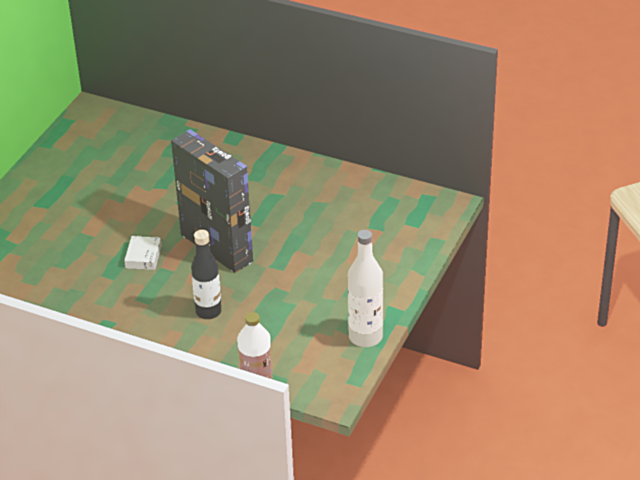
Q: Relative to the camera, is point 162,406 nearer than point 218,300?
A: Yes
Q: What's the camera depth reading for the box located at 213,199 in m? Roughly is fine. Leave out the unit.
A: 3.9
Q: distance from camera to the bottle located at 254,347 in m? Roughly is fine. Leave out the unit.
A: 3.6
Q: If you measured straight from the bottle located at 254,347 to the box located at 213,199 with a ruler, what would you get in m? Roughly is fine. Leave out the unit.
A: 0.4
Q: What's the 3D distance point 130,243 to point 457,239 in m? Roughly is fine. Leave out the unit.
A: 0.8
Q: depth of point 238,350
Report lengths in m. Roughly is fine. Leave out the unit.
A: 3.6
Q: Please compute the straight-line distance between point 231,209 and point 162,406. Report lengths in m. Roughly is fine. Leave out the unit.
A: 0.7
